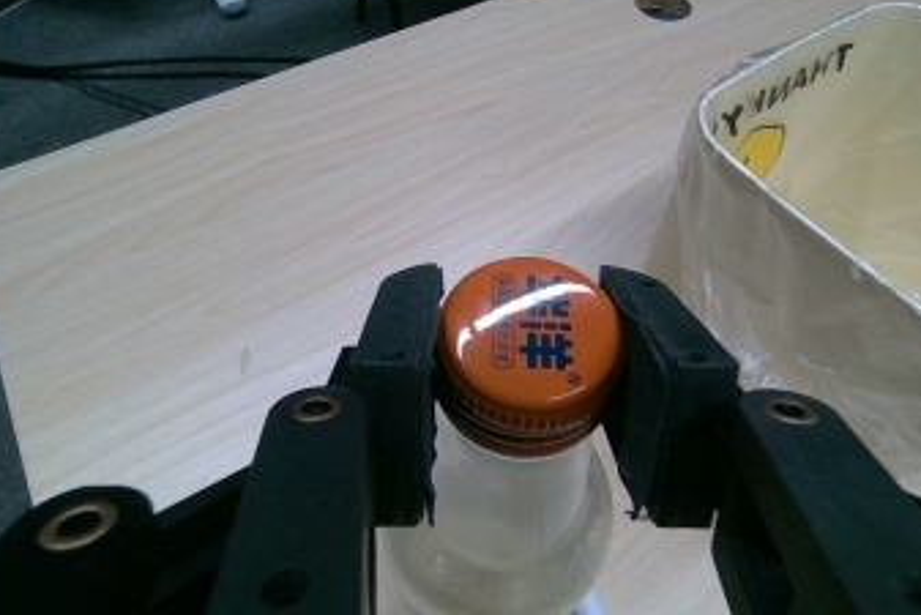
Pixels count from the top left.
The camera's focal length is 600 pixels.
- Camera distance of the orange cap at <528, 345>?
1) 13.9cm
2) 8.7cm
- 2)
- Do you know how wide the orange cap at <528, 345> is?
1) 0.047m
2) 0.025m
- 2)
